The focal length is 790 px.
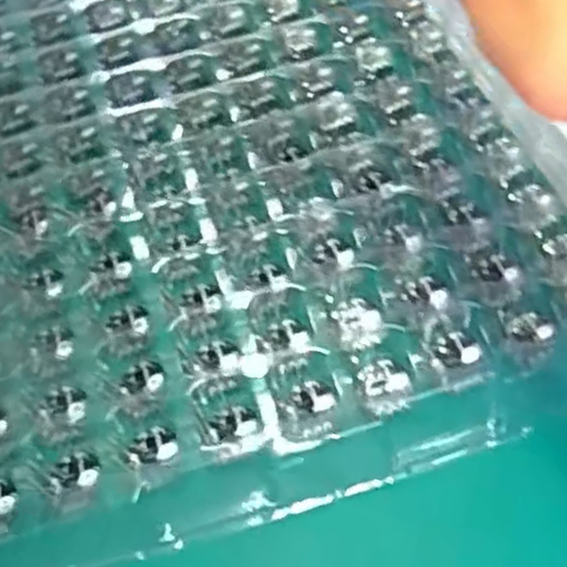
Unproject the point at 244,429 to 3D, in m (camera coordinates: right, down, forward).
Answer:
(-0.015, 0.058, 0.313)

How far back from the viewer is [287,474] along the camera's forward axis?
0.300m

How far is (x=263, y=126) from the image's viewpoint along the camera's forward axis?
1.300 ft

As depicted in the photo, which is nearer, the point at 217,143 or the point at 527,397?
the point at 527,397

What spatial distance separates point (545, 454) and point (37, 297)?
0.225 m

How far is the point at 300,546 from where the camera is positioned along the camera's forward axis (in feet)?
0.956

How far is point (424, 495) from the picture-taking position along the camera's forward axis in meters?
0.297

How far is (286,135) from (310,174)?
26 millimetres

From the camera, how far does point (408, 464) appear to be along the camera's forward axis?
0.989 ft

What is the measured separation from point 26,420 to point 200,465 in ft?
0.246

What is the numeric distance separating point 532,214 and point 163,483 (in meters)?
0.202

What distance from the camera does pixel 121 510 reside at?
29.6 cm

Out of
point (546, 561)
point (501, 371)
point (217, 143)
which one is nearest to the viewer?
point (546, 561)

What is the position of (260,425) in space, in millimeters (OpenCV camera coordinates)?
(-9, 56, 313)

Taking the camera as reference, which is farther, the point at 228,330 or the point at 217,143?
the point at 217,143

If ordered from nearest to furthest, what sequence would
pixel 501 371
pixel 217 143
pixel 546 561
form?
pixel 546 561 → pixel 501 371 → pixel 217 143

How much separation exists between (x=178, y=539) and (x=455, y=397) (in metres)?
0.120

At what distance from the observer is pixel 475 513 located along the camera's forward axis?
29.2cm

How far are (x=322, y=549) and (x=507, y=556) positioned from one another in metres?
0.067

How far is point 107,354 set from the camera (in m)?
0.334

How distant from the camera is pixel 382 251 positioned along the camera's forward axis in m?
0.345

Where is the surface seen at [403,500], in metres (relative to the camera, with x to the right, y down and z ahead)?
(0.045, 0.082, 0.296)
